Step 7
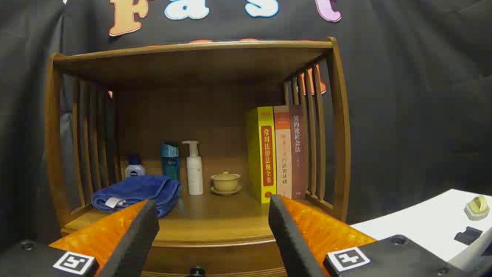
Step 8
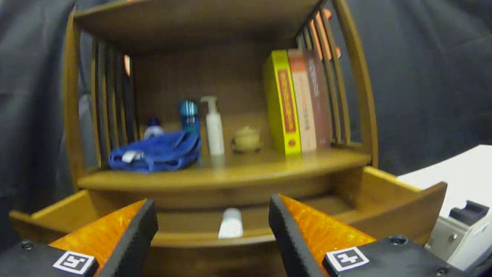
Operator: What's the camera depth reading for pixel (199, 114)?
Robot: 73 cm.
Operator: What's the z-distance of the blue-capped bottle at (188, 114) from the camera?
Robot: 67 cm.
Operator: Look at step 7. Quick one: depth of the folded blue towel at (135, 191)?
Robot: 51 cm.
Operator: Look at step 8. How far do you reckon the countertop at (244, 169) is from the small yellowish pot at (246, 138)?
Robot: 22 cm.
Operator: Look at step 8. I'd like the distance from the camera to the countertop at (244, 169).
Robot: 46 cm.
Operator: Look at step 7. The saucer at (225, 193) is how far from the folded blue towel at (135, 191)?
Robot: 27 cm.
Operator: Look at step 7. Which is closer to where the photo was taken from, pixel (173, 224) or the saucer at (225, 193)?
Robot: Pixel (173, 224).
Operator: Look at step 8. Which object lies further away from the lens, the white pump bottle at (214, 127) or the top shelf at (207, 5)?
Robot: The white pump bottle.
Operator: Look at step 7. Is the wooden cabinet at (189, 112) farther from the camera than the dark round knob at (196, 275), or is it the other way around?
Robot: The wooden cabinet.
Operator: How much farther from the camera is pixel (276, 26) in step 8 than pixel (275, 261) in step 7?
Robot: 20 cm.
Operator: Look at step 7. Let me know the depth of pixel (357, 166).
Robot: 122 cm.
